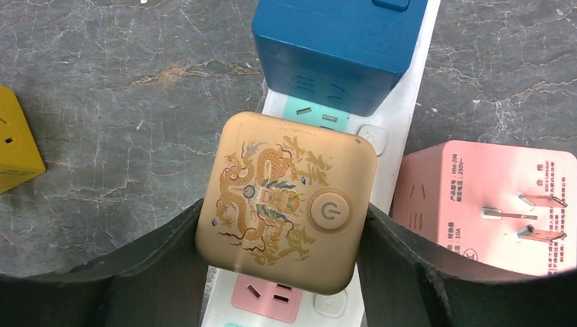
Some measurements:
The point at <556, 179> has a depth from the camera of 5.4 inches.
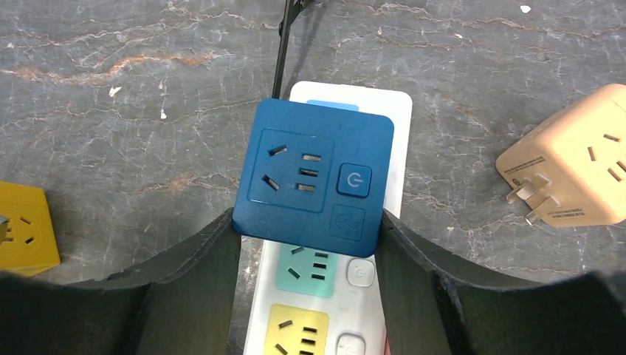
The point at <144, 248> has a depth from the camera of 8.8 inches.
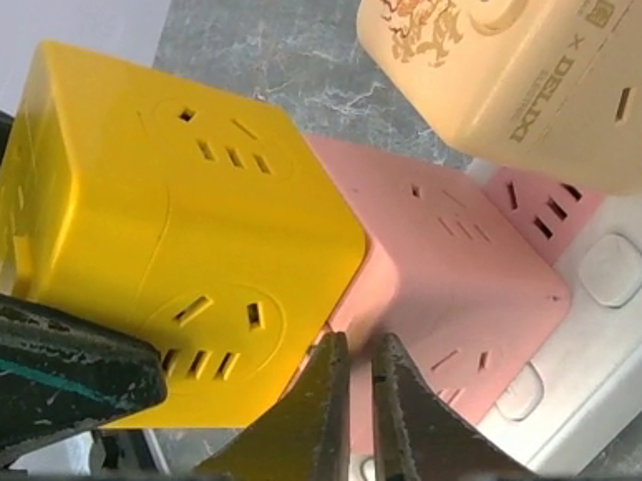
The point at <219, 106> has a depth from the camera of 6.2 inches.
